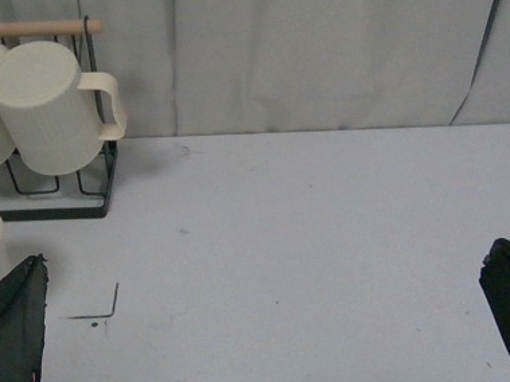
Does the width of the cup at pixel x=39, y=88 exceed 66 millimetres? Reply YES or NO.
YES
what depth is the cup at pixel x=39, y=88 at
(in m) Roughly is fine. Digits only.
0.42
